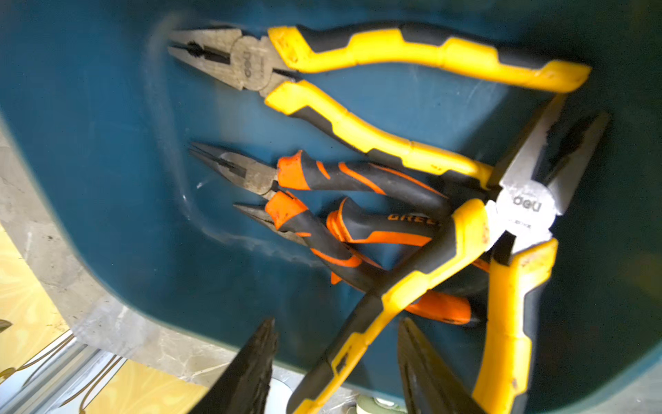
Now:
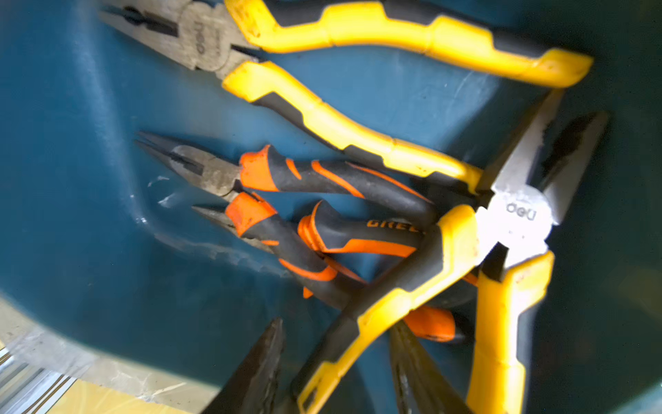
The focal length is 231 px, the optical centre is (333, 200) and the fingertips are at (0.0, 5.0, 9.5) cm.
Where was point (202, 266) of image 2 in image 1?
[242, 256]
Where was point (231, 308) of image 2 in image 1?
[269, 292]
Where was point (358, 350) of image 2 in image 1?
[382, 323]
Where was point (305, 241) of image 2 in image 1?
[333, 233]
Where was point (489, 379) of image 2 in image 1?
[498, 351]
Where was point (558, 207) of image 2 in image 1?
[561, 199]
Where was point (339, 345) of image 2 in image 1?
[366, 318]
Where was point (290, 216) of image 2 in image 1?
[319, 211]
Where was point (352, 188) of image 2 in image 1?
[374, 185]
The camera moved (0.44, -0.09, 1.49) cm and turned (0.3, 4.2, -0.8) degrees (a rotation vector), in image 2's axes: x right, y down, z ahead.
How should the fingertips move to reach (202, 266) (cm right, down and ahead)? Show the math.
Match in image 1: (242, 256)
Lens distortion: small
With the camera's turn undone = (242, 256) rotated by (-0.3, -4.2, 0.8) degrees = (221, 258)
Parallax in x = 221 - 202 = 19 px
Pixels from centre = 221 - 333 = -112 px
Depth = (focal length · move right - pixels from centre · move ahead) / parallax = (231 · 0.44 - (-112) · 1.49) / 19 = (101.64 - (-166.88)) / 19 = 268.52 / 19 = 14.1 cm
Right of the camera ≈ -7.9 cm
Down from the camera ≈ 3.8 cm
Offset = (right, down, depth) - fingertips = (-7.9, 3.8, 14.1) - (0.0, 5.0, 9.5) = (-7.9, -1.2, 4.6) cm
If I closed now, would that point be between the fingertips? no
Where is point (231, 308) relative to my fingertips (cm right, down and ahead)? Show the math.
Match in image 1: (269, 292)
Lens distortion: small
With the camera's turn undone = (269, 292) rotated by (-0.3, -4.2, 0.8) degrees = (249, 295)
Parallax in x = 249 - 231 = 18 px
Pixels from centre = 249 - 333 = -84 px
Depth = (focal length · move right - pixels from centre · move ahead) / parallax = (231 · 0.44 - (-84) · 1.49) / 18 = (101.64 - (-125.16)) / 18 = 226.8 / 18 = 12.6 cm
Right of the camera ≈ -5.5 cm
Down from the camera ≈ 5.5 cm
Offset = (right, down, depth) - fingertips = (-5.5, 5.5, 12.6) - (0.0, 5.0, 9.5) = (-5.5, 0.5, 3.1) cm
If I closed now, would that point be between the fingertips? no
